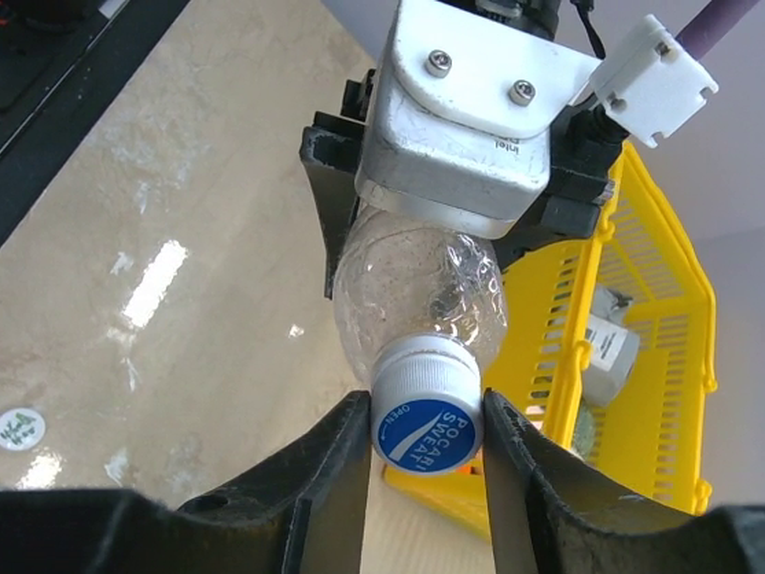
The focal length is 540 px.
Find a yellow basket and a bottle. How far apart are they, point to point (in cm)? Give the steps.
Yellow basket: pixel (647, 440), depth ≈ 70.2 cm
Bottle: pixel (418, 298), depth ≈ 16.8 cm
Offset in the image plane ≈ 32.1 cm
Depth offset = 70.2 - 16.8 = 53.4 cm
Total distance = sqrt(offset in the image plane^2 + depth offset^2) = sqrt(32.1^2 + 53.4^2) = 62.3 cm
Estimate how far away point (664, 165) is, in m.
0.75
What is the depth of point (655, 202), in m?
0.65
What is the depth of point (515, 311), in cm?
58.1
